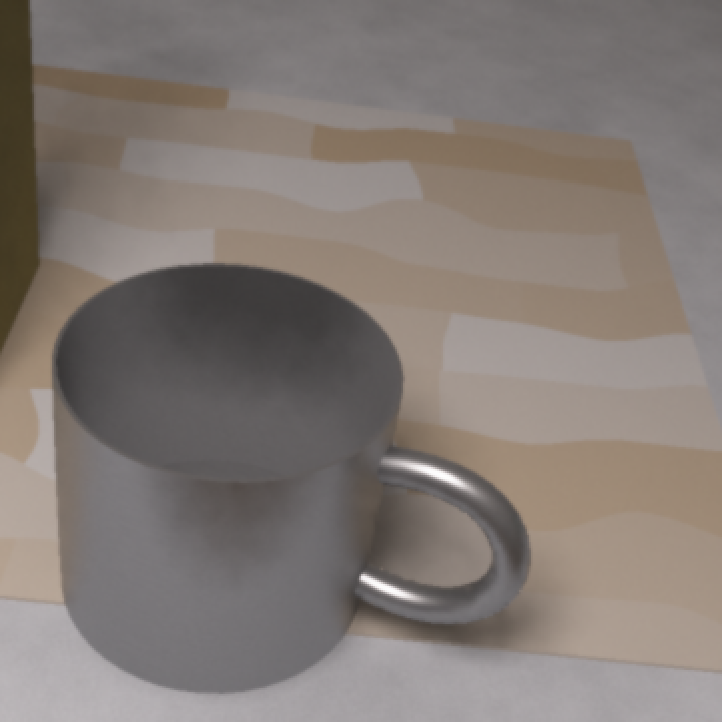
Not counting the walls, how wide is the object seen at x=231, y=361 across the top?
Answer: 8.6 centimetres.
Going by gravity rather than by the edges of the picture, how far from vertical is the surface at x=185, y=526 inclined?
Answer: 0 deg.
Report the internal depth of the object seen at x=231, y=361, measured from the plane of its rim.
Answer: 7.4 centimetres.
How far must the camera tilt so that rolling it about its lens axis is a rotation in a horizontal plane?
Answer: 52 deg.
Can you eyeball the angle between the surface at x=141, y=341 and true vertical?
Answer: 0 deg.
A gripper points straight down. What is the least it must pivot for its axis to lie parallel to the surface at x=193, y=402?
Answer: 1 deg.
